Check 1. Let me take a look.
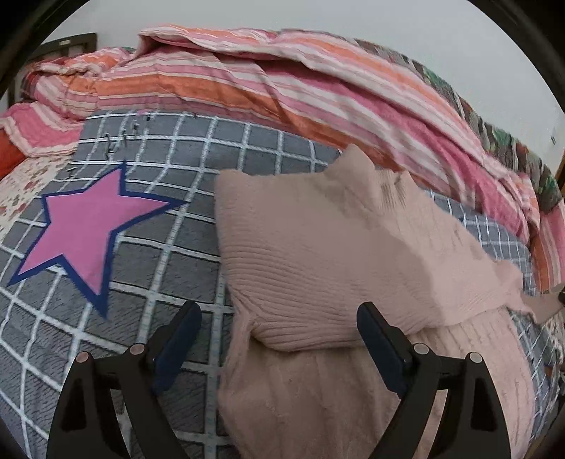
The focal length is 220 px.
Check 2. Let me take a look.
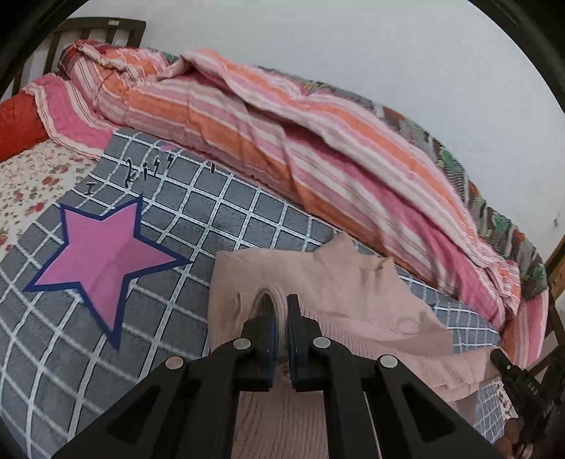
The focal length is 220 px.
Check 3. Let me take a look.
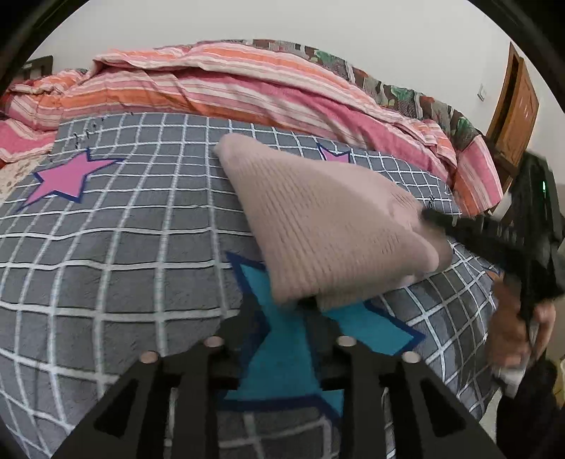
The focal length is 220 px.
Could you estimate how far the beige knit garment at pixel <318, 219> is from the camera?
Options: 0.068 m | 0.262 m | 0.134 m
0.134 m
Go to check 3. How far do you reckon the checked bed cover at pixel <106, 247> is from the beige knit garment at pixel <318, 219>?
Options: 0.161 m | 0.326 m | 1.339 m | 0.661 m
0.161 m
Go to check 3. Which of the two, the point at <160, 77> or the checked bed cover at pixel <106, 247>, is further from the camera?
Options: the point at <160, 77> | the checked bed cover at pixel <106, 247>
the point at <160, 77>
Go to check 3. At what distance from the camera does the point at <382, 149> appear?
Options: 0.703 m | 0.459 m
0.459 m
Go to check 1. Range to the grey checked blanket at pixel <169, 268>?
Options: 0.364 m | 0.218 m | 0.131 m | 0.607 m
0.131 m
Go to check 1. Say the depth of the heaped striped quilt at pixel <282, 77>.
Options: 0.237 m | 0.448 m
0.237 m
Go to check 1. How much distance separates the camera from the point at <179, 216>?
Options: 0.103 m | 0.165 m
0.165 m
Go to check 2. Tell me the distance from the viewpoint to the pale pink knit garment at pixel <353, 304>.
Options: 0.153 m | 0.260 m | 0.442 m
0.260 m
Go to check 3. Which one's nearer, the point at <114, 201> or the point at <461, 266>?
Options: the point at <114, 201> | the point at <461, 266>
the point at <114, 201>
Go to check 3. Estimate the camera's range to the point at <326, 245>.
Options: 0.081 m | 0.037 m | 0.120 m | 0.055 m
0.120 m
